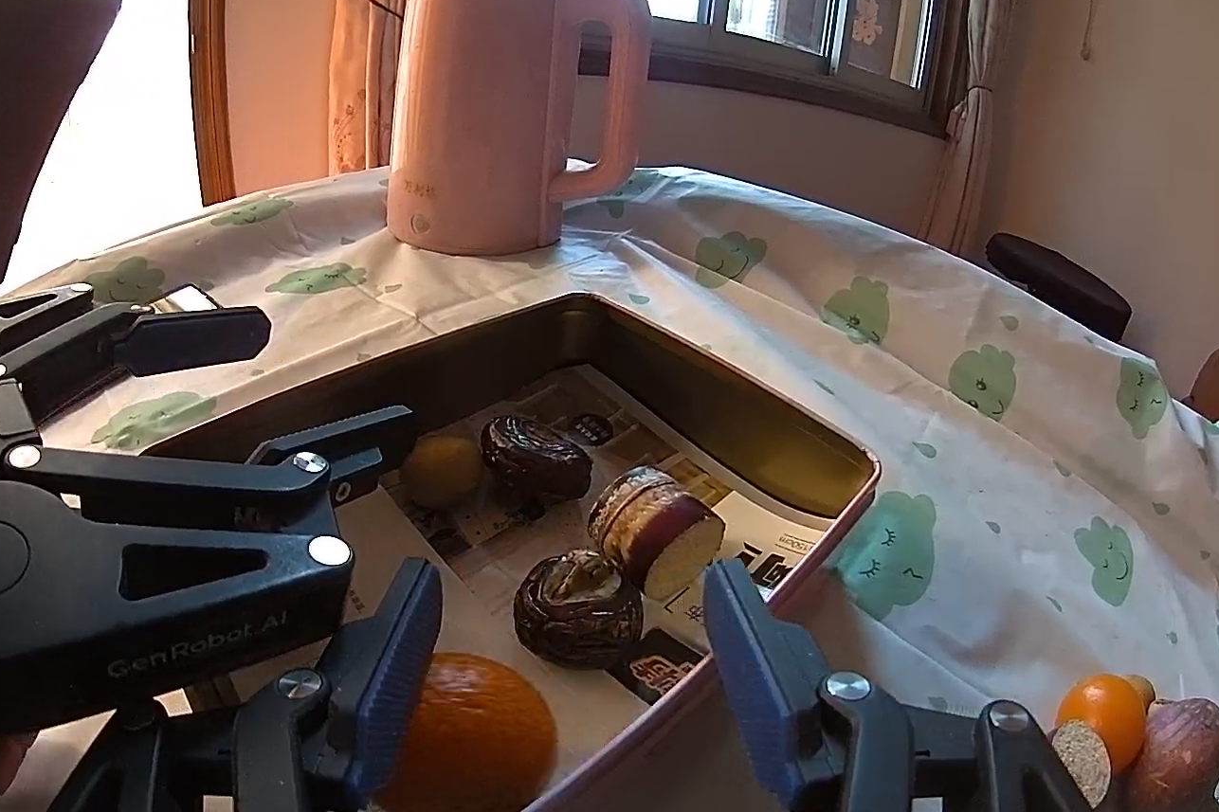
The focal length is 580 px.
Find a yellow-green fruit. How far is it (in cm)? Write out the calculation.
Position in the image: (447, 469)
Endpoints: (400, 483), (483, 462)
Span in the image = sqrt((483 - 400)^2 + (483 - 462)^2) = 86 px
Real span ≈ 2.9 cm
Distance = focal length * real span / span in the image = 580 * 2.9 / 86 = 19.6 cm
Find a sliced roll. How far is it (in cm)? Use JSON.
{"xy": [658, 525], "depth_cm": 16.4}
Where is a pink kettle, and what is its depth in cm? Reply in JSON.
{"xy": [516, 106], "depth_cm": 34.8}
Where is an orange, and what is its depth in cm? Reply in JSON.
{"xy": [476, 743], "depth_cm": 10.3}
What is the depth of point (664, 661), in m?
0.157
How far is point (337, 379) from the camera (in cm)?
18.8
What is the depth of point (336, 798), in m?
0.061
